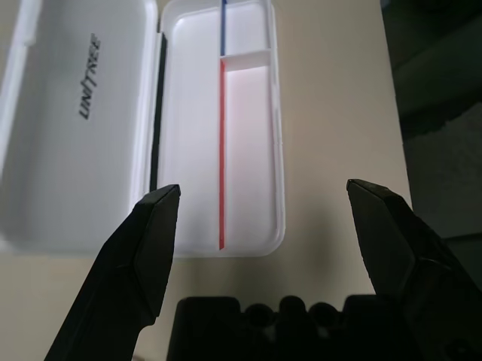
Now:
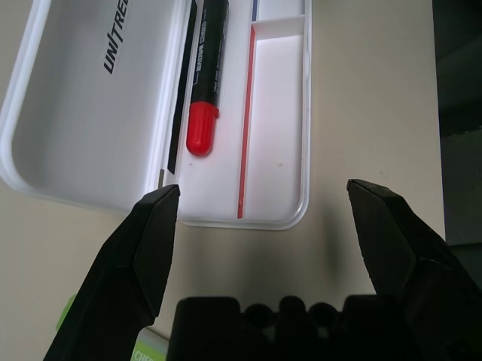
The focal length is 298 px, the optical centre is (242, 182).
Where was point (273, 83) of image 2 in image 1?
[245, 114]
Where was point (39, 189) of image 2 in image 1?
[22, 246]
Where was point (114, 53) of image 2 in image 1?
[89, 99]
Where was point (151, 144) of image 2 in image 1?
[130, 182]
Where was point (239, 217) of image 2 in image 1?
[221, 248]
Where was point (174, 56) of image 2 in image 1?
[147, 93]
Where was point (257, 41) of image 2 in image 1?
[227, 73]
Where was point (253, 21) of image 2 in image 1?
[222, 56]
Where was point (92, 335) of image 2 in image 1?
on the gripper
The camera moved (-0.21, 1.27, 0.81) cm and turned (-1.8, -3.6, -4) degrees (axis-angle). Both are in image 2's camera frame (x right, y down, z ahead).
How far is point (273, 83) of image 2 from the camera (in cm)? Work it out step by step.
Same point in image 1: (245, 114)
Lens distortion: small
Corrected for the turn = (245, 114) rotated by (1.8, 3.6, 4) degrees = (269, 105)
Disparity in y = 105 - 83 = 22 px
Pixels from centre = 105 - 182 = -77 px
Depth = (focal length · move down - pixels from centre · move ahead) / disparity = (298 · 1.27 - (-77) · 0.81) / 22 = (378.46 - (-62.37)) / 22 = 440.83 / 22 = 20.0 cm
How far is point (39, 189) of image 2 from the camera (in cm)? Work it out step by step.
Same point in image 1: (22, 246)
Lens distortion: small
Corrected for the turn = (22, 246) rotated by (1.8, 3.6, 4) degrees = (47, 220)
Disparity in y = 220 - 189 = 31 px
Pixels from centre = 220 - 182 = 38 px
Depth = (focal length · move down - pixels from centre · move ahead) / disparity = (298 · 1.27 - 38 · 0.81) / 31 = (378.46 - 30.78) / 31 = 347.68 / 31 = 11.2 cm
